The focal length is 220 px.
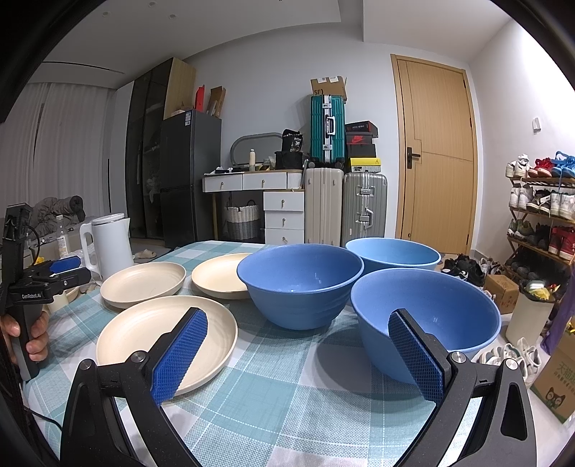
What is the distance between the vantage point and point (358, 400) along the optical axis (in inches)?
7.17

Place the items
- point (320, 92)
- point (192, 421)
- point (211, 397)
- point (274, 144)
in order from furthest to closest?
point (274, 144) > point (320, 92) > point (211, 397) > point (192, 421)

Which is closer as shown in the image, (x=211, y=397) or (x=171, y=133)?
(x=211, y=397)

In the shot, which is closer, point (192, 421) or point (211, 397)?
point (192, 421)

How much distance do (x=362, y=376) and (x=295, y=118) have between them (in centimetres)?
256.1

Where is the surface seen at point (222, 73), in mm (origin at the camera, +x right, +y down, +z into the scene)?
(-1036, -2372, 2183)

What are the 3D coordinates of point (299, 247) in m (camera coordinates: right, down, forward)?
(0.004, 0.002, 0.406)

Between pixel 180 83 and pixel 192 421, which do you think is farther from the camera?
pixel 180 83

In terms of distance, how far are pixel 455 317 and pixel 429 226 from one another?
7.955ft

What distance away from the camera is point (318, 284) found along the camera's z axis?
0.384 m

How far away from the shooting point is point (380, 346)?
0.179m

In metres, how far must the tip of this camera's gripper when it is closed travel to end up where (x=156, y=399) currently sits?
0.095

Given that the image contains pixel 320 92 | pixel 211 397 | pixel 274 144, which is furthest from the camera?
pixel 274 144

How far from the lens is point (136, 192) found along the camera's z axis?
2477 millimetres

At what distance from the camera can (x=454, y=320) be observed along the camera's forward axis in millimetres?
219

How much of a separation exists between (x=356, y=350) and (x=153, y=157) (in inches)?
121.95

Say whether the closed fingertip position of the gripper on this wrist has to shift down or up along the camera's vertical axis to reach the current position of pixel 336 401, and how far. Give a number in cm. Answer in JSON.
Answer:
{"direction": "down", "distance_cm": 12.4}

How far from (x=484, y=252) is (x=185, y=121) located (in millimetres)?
3704

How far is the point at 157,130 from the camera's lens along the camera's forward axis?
2140 millimetres

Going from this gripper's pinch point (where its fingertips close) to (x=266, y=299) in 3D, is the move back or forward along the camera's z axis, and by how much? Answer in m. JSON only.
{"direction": "forward", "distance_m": 0.129}

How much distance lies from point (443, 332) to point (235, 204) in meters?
2.347

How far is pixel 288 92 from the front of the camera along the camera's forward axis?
6.966 ft

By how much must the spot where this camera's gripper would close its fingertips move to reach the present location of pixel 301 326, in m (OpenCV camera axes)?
(0.003, 0.068, 0.146)

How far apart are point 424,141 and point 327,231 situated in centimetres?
156.1

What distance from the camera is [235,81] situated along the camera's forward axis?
219.3cm

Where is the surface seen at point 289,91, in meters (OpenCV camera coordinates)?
(-0.103, -1.812, 2.119)

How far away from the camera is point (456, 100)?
5.492 ft
